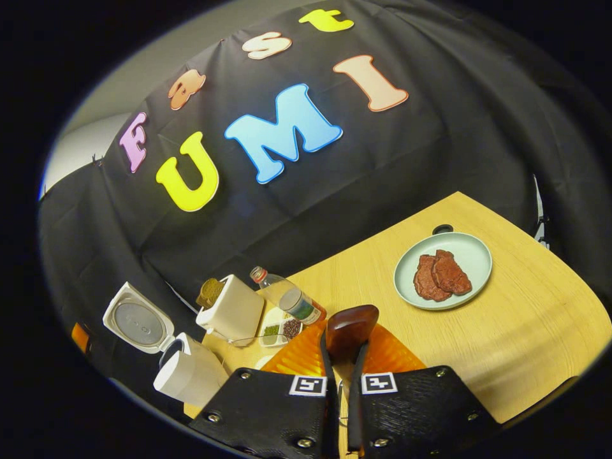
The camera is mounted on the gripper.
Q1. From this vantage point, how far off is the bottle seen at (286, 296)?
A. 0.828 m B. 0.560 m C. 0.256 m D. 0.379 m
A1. D

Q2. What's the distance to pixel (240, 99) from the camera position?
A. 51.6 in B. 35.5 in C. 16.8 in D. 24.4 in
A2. D

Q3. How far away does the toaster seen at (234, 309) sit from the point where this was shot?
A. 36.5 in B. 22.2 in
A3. B

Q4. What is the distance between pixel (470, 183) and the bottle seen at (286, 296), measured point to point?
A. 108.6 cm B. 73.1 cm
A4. B

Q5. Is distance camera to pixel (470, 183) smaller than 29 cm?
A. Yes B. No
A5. B

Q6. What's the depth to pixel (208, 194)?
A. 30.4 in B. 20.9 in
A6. A

